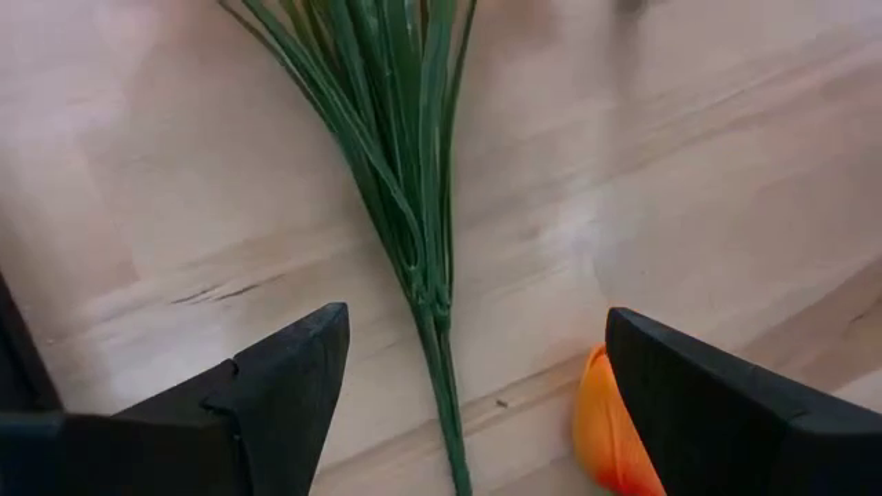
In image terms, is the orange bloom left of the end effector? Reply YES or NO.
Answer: NO
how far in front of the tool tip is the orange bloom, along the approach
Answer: 7 mm
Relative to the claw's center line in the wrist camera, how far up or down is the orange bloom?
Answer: Down by 46 mm
